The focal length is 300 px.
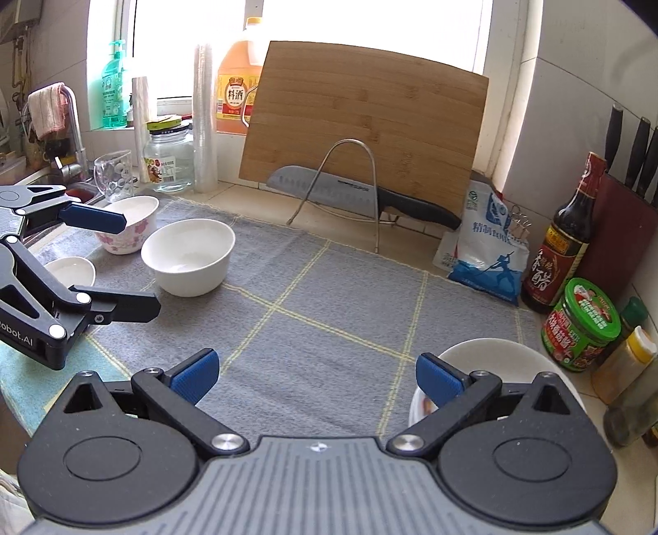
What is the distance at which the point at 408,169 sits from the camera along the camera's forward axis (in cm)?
40.6

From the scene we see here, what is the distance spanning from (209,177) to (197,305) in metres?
0.329

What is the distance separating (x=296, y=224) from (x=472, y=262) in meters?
0.273

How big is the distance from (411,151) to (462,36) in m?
0.336

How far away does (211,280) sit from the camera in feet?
1.030

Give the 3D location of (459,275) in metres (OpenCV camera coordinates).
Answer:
(0.197, -0.009, 0.396)

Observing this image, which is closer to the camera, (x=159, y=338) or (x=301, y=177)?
(x=159, y=338)

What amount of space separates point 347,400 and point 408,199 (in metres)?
0.279

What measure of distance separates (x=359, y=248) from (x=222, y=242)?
196 mm

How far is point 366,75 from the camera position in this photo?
377 millimetres

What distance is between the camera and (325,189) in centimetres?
44.1

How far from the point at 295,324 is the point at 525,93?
1.571ft

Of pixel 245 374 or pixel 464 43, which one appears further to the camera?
pixel 464 43

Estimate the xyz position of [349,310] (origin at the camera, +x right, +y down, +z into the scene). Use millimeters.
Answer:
(35, 32, 341)

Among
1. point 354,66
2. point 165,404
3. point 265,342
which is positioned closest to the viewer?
point 165,404

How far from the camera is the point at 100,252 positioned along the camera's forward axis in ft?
1.224

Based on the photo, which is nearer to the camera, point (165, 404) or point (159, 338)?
point (165, 404)

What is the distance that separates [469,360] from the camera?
254 millimetres

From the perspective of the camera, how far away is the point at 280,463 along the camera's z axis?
47 millimetres

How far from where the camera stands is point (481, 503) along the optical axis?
1.25 inches

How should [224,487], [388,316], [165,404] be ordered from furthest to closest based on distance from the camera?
[388,316] → [165,404] → [224,487]

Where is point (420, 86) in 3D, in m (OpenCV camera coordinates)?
(0.149, -0.282, 0.361)

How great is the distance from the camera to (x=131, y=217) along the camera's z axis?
41.1 centimetres
